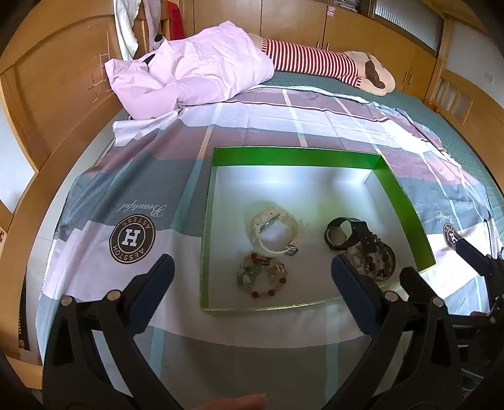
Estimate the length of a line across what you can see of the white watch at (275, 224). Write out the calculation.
Actual size ≈ 6.1 cm
Edges: (274, 256), (276, 206)
Size in pixels = √((276 − 274)² + (256 − 206)²) = 50 px
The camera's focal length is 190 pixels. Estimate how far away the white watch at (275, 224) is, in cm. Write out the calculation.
Distance = focal length × actual size ÷ size in pixels = 190 × 6.1 ÷ 50 = 23.2 cm
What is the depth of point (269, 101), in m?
0.529
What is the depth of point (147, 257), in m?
0.227
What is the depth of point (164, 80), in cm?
42.4
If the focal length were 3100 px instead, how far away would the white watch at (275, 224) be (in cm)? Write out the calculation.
Distance = focal length × actual size ÷ size in pixels = 3100 × 6.1 ÷ 50 = 378.2 cm
